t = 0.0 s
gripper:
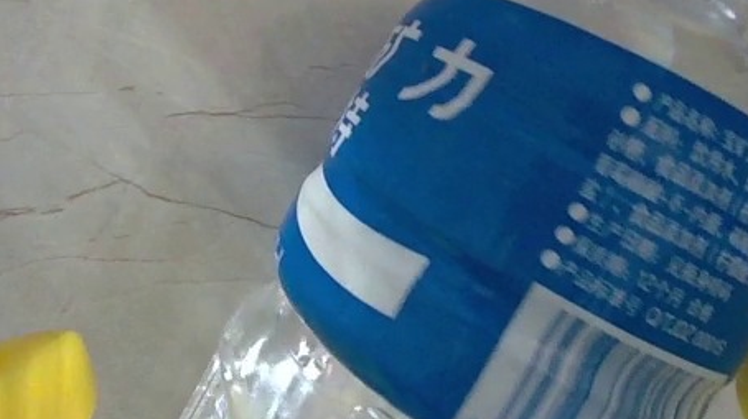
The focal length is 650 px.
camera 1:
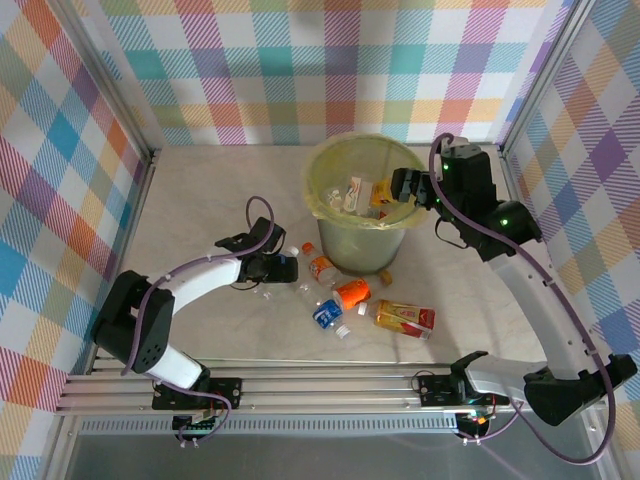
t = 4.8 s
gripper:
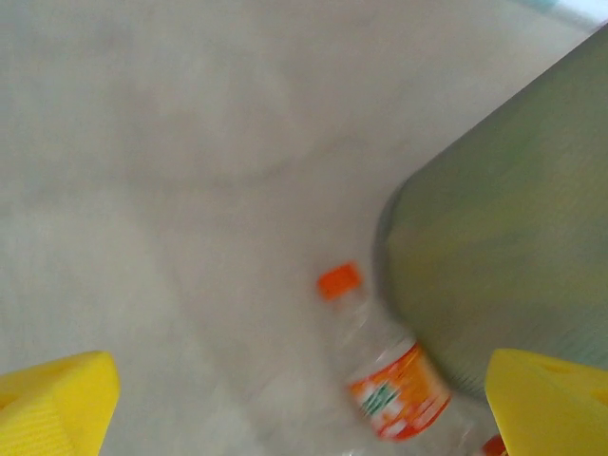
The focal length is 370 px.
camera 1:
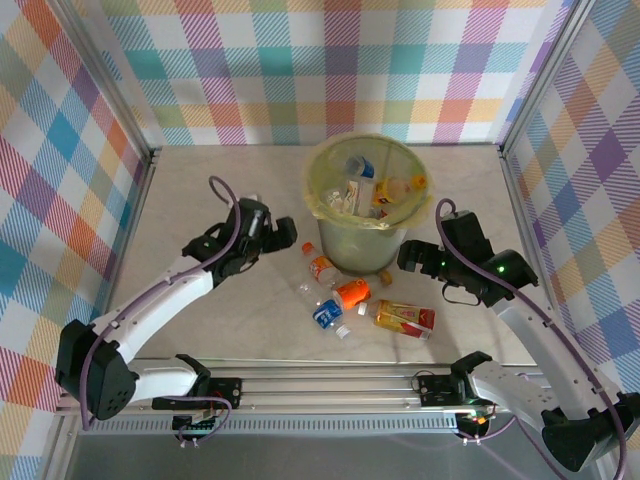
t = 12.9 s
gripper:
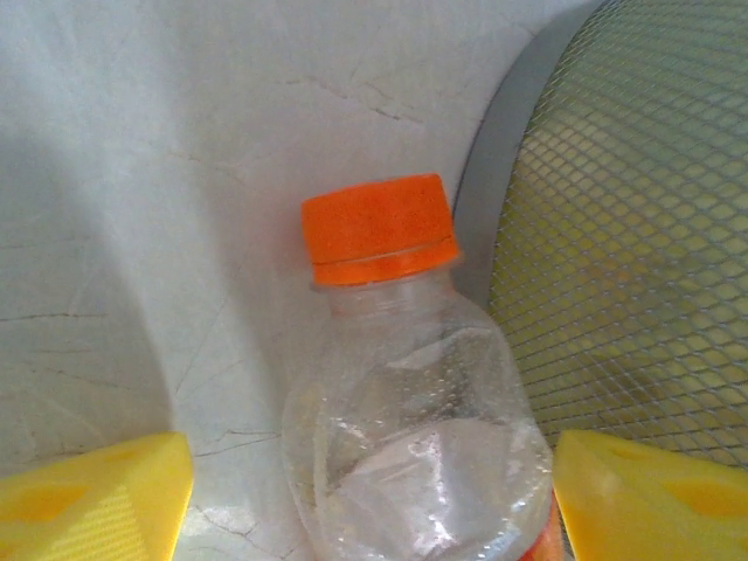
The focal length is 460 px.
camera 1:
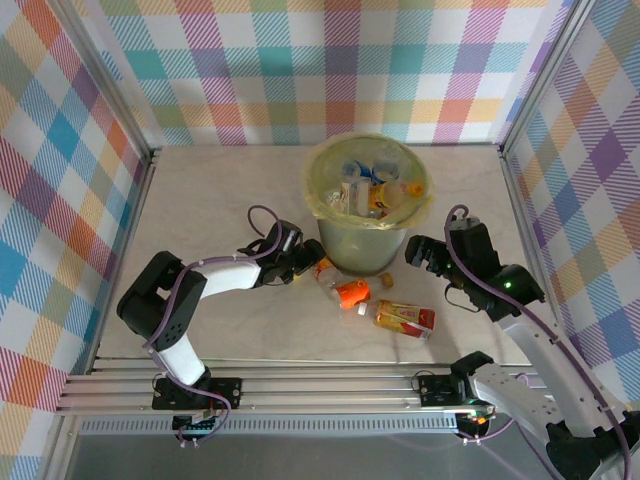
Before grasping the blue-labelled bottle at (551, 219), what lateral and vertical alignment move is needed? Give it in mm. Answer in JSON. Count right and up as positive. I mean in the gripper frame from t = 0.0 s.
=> {"right_mm": 15, "up_mm": 31}
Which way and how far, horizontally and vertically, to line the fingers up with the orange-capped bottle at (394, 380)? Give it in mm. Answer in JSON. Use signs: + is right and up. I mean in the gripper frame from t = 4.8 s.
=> {"right_mm": 58, "up_mm": -111}
